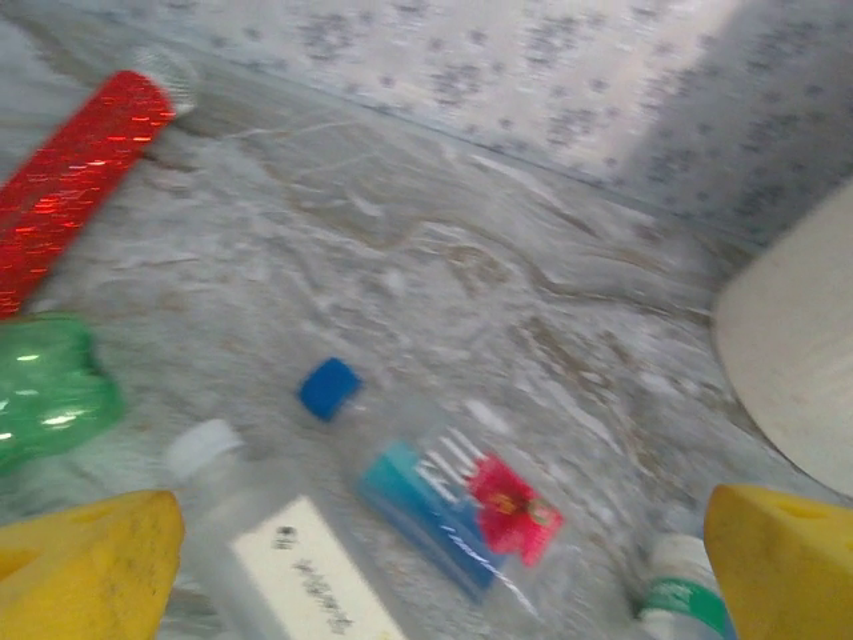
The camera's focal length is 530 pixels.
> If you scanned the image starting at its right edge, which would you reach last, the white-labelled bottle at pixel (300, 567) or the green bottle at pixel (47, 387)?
the green bottle
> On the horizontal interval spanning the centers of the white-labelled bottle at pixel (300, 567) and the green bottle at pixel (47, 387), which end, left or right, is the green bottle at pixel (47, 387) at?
left
